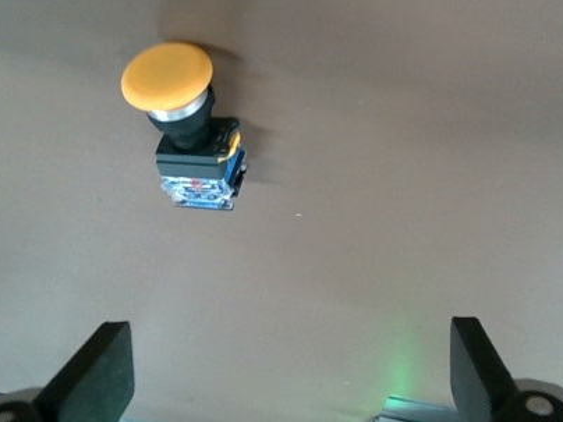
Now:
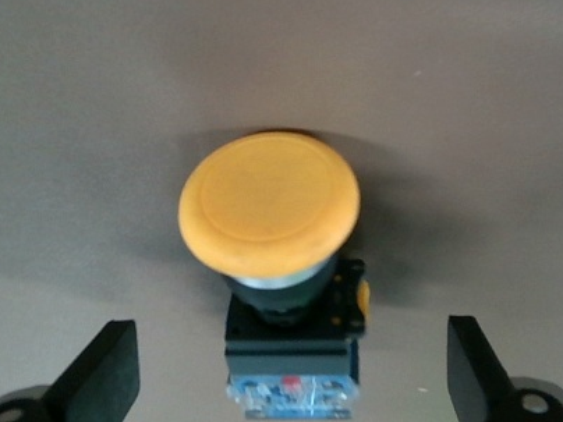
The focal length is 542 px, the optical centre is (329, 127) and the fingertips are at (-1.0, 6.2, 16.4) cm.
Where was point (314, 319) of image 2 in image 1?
[204, 147]
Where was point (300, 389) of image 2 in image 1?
[200, 188]
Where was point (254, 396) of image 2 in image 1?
[176, 191]
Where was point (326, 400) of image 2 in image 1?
[216, 196]
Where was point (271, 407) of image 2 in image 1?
[187, 199]
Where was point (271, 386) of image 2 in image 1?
[184, 185]
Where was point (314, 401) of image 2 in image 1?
[209, 197]
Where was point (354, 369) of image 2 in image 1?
[229, 180]
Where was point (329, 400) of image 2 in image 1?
[218, 197]
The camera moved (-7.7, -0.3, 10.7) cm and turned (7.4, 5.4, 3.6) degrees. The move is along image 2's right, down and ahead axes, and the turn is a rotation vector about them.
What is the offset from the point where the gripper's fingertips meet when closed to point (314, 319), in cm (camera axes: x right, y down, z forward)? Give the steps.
Same point in image 1: (204, 147)
Lens distortion: small
With the camera's turn undone = (204, 147) rotated by (-7.4, -5.4, -3.6) degrees = (150, 229)
Shift in x = 150 − 314 = -164 px
Pixels from centre = 150 − 329 = -179 px
Depth = (focal length × move right − pixels from centre × move ahead) ÷ shift = (542 × (-7.7) − (-179) × 10.7) ÷ (-164) = (-4173.4 − (-1915.3)) ÷ (-164) = -2258.1 ÷ (-164) = 13.8 cm
Right of the camera = (x − centre x) × depth ÷ focal length = (314 − 329) × 13.8 ÷ 542 = -0.4 cm
Down from the camera = (y − centre y) × depth ÷ focal length = (319 − 127) × 13.8 ÷ 542 = 4.9 cm
From the fingertips = (right, down, depth) − fingertips = (-0.4, 4.9, 13.8) − (-1.0, 6.2, 16.4) = (0.6, -1.3, -2.6) cm
Between the fingers? maybe
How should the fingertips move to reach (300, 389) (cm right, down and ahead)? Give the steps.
Same point in image 1: (200, 188)
Lens distortion: small
With the camera's turn undone = (200, 188) rotated by (-7.4, -5.4, -3.6) degrees = (147, 273)
Shift in x = 147 − 300 = -153 px
Pixels from centre = 147 − 329 = -182 px
Depth = (focal length × move right − pixels from centre × move ahead) ÷ shift = (542 × (-7.7) − (-182) × 10.7) ÷ (-153) = (-4173.4 − (-1947.4)) ÷ (-153) = -2226 ÷ (-153) = 14.5 cm
Right of the camera = (x − centre x) × depth ÷ focal length = (300 − 329) × 14.5 ÷ 542 = -0.8 cm
Down from the camera = (y − centre y) × depth ÷ focal length = (389 − 127) × 14.5 ÷ 542 = 7.0 cm
From the fingertips = (right, down, depth) − fingertips = (-0.8, 7.0, 14.5) − (-1.0, 6.2, 16.4) = (0.2, 0.8, -1.9) cm
Between the fingers? yes
